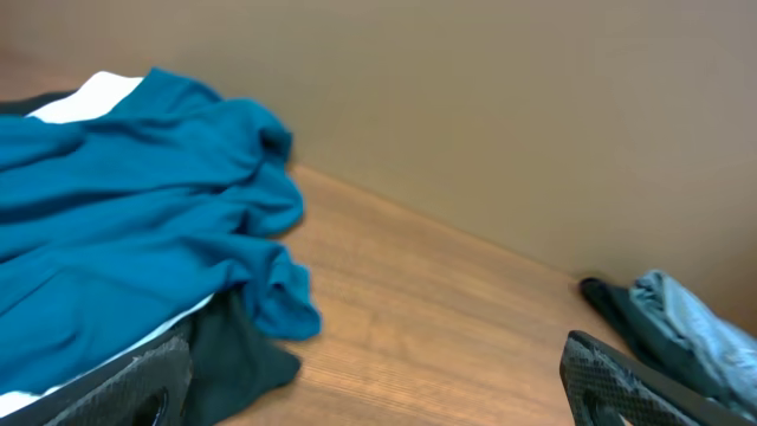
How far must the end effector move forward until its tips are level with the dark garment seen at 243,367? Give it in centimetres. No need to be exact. 12
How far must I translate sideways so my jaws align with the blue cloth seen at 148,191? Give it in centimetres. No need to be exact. left: 22
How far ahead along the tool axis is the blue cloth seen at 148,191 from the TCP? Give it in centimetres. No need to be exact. 26
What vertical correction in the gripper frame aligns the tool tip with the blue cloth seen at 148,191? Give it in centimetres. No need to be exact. down: 7
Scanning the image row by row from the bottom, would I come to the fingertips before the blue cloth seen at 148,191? yes
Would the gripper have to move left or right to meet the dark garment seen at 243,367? left
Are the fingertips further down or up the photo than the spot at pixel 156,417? up
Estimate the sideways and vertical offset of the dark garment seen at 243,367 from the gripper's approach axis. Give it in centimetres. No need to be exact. left: 9, down: 14
